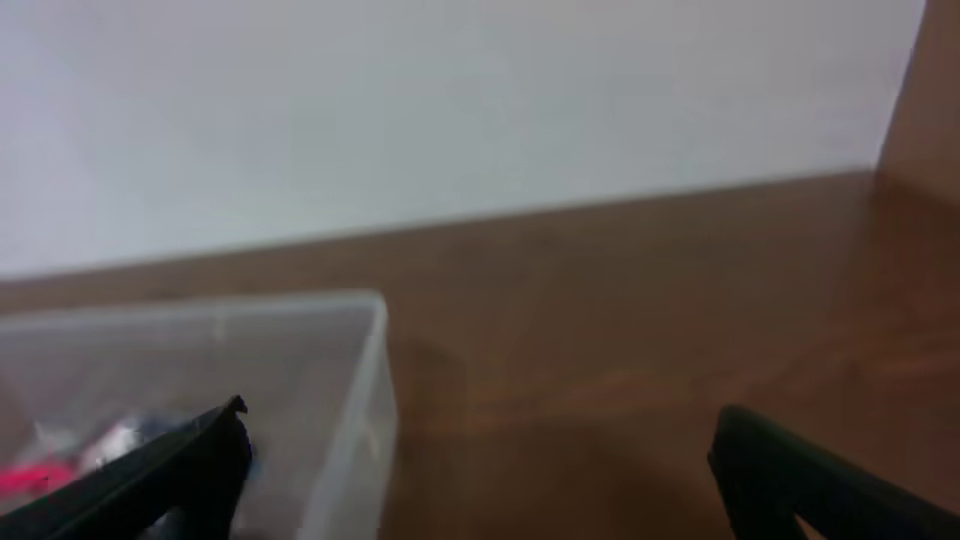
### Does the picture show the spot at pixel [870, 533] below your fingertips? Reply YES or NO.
YES.

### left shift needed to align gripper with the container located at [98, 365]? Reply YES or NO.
YES.

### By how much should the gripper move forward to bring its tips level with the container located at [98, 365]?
203 millimeters.

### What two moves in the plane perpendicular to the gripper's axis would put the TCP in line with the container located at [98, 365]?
264 millimeters left / 130 millimeters down.

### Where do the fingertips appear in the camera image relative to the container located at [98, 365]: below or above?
Below.

